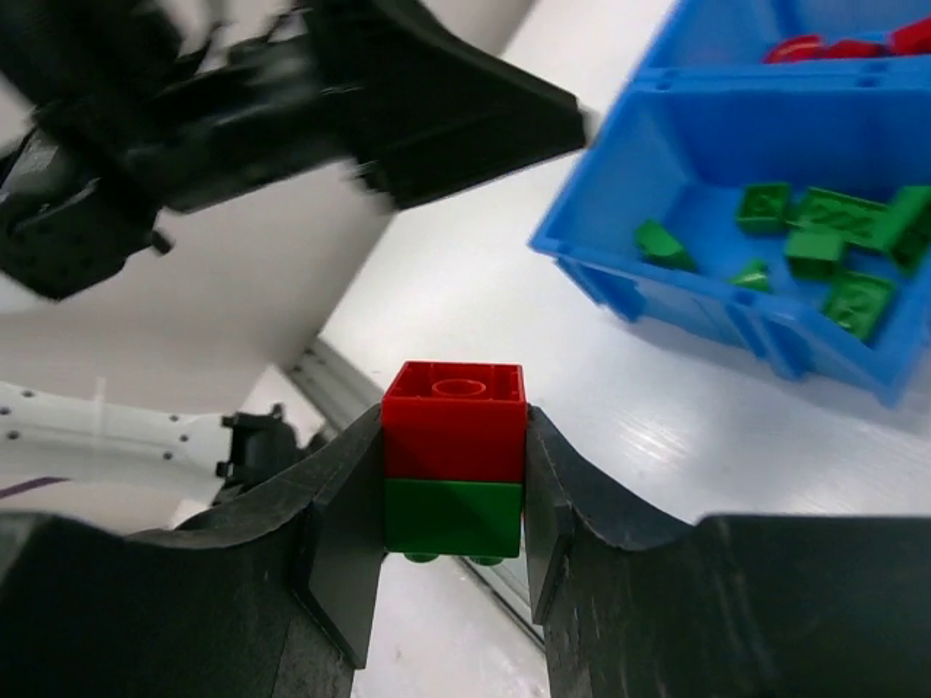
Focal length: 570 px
Thinking about the tiny red brick at (454,418), would the blue bin at (687,137) need to go farther away from the camera or closer to the camera to end up in the same spot?
closer
Horizontal direction for moving the blue bin at (687,137) to the green lego at (434,516)? (left/right)
left
relative to the tiny red brick at (454,418), is the tiny green brick at (764,207) left or right in the picture?
right
Keeping the small green brick at (816,250) where it is, which way must the tiny red brick at (454,418) be moved to reach it, right or left?
right
Which way, up or down in the image, would the blue bin at (687,137) have to slide to end up at the tiny red brick at (454,418)?
down
